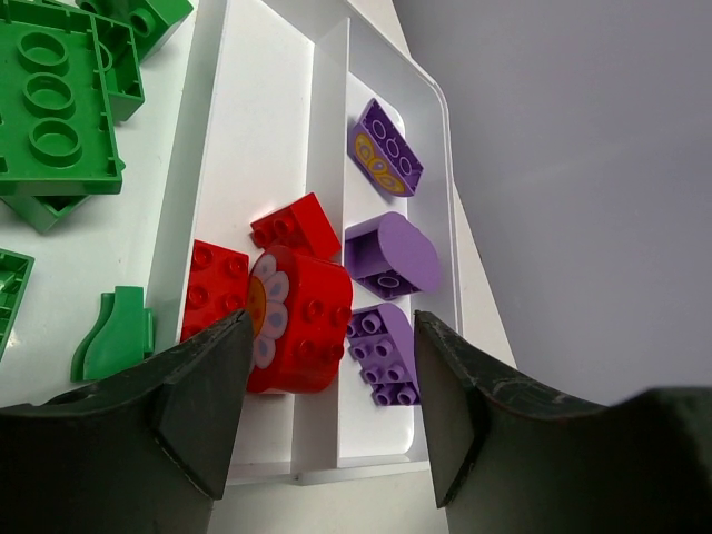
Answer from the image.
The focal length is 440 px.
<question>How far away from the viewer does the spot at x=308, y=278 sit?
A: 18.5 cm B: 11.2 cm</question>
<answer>A: 18.5 cm</answer>
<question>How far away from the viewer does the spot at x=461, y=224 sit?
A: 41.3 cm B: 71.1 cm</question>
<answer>A: 41.3 cm</answer>
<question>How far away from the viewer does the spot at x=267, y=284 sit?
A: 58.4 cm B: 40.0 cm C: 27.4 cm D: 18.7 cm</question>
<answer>D: 18.7 cm</answer>
